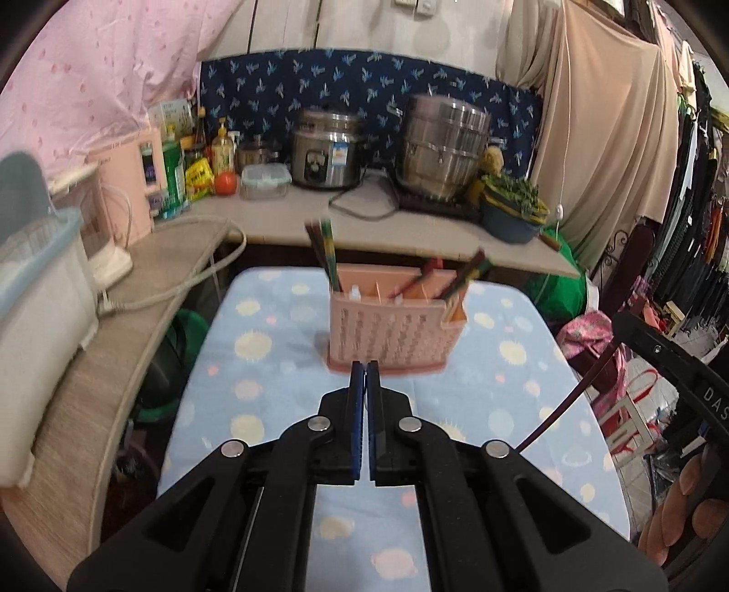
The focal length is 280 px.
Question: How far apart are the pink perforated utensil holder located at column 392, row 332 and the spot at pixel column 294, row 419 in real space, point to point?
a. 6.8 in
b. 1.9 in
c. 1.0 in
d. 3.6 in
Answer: a.

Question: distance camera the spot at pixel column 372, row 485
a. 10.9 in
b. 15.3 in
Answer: a.

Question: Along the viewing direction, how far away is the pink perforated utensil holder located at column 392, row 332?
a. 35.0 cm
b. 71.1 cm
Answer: a.

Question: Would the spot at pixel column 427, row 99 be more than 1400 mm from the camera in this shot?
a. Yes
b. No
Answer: b.

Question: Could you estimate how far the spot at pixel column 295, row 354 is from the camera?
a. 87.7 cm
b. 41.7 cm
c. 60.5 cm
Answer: b.

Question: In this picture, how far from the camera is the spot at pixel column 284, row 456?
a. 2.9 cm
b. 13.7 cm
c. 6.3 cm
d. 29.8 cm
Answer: c.

